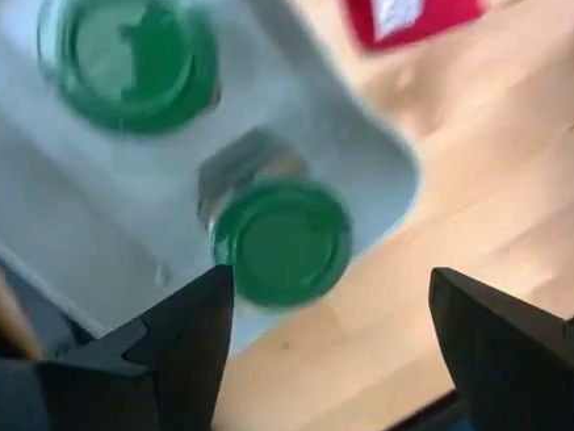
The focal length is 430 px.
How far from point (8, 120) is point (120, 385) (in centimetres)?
20.4

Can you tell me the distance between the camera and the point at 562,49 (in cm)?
25.4

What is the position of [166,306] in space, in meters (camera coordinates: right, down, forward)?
(-0.023, 0.017, 0.080)

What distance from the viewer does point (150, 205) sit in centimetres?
23.2

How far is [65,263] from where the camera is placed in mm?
178

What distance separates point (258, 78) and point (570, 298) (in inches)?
11.02

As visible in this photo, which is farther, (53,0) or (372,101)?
(372,101)

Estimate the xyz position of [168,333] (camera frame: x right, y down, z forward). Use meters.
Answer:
(-0.019, 0.019, 0.069)

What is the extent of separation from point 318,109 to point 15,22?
0.15m

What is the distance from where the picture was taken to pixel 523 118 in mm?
264

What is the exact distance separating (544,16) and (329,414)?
0.29m

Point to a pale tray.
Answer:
(3, 195)

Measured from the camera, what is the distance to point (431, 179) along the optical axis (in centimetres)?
26.4

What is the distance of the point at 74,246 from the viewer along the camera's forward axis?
193 millimetres

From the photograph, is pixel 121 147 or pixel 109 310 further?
pixel 121 147

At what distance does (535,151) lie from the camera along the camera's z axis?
0.893 feet

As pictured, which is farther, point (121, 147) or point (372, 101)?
point (372, 101)

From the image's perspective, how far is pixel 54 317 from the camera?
0.651ft
